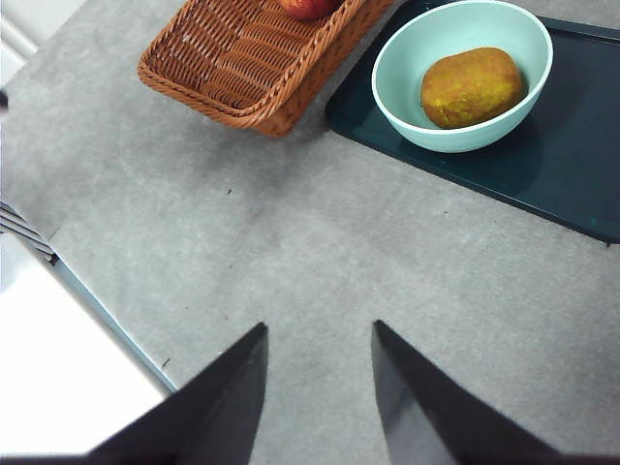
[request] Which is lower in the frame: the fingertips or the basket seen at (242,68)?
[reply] The fingertips are lower in the frame.
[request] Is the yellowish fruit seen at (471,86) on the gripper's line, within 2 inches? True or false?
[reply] false
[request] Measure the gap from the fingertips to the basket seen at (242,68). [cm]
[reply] It's 40.2 centimetres.
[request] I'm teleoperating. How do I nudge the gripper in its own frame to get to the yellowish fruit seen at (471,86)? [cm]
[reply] Move 10.6 centimetres to the right, 5.5 centimetres up and 21.7 centimetres forward.
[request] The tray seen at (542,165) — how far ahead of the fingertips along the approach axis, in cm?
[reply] Approximately 20.2 centimetres.
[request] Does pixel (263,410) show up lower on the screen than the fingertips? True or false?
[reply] True.
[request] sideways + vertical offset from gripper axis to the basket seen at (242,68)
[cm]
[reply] To line the gripper up with the basket seen at (242,68) in its own frame, it should move 7.9 centimetres to the left and 6.5 centimetres up.
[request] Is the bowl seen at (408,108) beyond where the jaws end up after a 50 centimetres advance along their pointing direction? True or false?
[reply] false
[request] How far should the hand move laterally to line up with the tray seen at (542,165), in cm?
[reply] Roughly 15.9 centimetres to the right.
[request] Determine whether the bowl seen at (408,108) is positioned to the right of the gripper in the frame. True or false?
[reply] true
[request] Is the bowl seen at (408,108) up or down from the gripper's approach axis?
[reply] In the end effector's frame, the vertical direction toward the bowl seen at (408,108) is up.
